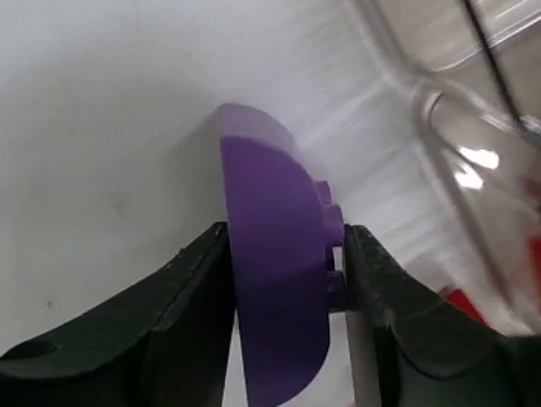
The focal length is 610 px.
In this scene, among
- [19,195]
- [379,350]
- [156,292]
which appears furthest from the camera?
[19,195]

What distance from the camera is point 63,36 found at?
0.14 meters

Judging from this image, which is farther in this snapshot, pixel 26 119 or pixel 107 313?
pixel 26 119

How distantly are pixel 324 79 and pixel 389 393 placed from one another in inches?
3.62

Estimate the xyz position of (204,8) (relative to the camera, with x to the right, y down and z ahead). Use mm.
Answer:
(-15, -44, 136)

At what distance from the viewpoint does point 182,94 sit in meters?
0.14

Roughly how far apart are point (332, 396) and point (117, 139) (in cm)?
9.3

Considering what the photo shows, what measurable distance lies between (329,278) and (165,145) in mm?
51

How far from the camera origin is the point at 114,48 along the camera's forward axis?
0.14 m

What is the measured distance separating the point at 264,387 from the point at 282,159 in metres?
0.05

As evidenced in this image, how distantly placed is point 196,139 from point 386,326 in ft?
0.26

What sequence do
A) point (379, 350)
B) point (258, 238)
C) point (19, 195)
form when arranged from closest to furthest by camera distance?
point (379, 350), point (258, 238), point (19, 195)

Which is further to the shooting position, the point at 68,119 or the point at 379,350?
the point at 68,119

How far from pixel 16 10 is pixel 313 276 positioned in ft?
0.29

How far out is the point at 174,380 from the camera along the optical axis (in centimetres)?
9.1

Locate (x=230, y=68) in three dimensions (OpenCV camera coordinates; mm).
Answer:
(-9, -32, 141)

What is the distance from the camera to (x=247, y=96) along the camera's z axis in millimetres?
144

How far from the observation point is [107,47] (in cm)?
13.8

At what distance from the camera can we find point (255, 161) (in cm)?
12.1

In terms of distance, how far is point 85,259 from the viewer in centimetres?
15.5

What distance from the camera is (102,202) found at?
150 mm

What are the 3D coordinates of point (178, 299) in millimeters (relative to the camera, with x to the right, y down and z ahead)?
(-15, 15, 98)
